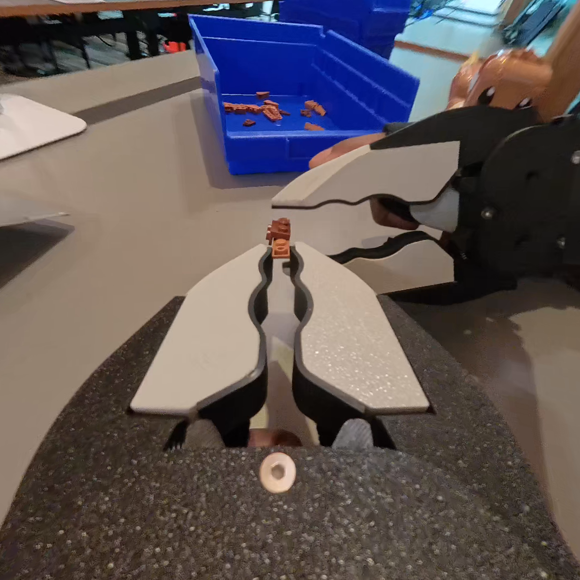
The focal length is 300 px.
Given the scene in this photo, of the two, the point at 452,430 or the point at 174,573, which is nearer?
the point at 174,573

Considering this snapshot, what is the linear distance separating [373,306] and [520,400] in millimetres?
174

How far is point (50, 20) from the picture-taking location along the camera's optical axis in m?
1.271

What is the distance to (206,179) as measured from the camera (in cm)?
31.4

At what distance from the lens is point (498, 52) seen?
29.6cm

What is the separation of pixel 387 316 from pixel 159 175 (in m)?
0.304

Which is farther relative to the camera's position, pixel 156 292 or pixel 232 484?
pixel 156 292

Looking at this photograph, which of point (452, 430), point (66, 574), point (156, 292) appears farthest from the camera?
point (156, 292)

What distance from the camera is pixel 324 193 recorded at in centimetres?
14.6

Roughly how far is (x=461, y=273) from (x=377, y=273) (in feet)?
0.146

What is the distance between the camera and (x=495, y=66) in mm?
292

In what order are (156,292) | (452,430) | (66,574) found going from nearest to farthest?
(66,574) < (452,430) < (156,292)

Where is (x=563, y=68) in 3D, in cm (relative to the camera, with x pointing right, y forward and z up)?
(112.3, 120.3, 91.8)

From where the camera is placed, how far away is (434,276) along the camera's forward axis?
0.162 m

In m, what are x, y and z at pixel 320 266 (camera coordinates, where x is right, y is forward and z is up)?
(0.011, 0.109, 0.009)

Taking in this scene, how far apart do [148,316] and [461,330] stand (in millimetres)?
225

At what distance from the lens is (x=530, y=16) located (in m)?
3.207

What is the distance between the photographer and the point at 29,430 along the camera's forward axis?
0.487ft

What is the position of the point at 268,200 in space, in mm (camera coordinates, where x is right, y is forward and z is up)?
(-23, 304, 95)

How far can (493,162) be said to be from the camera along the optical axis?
135 millimetres

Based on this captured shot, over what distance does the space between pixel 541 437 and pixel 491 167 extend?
160mm

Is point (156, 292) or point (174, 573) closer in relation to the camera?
point (174, 573)

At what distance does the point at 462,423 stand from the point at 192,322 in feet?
0.225
